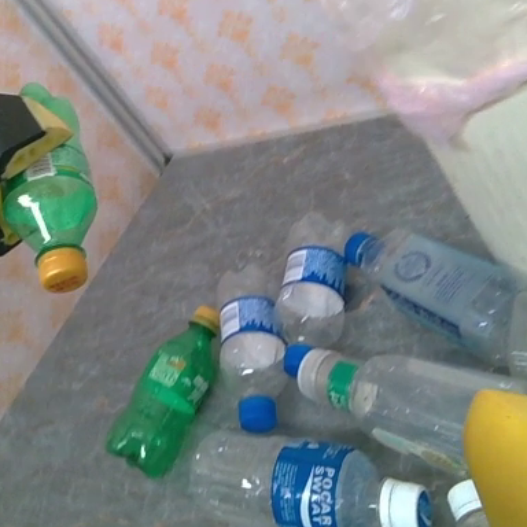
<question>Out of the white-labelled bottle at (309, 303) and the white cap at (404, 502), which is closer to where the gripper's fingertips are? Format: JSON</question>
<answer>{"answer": "white cap"}</answer>
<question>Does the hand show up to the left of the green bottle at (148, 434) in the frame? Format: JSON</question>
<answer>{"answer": false}</answer>
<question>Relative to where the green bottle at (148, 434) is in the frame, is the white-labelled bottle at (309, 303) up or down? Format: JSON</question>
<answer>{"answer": "up"}</answer>
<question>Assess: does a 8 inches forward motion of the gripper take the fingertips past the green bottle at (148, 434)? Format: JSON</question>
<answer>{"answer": false}</answer>
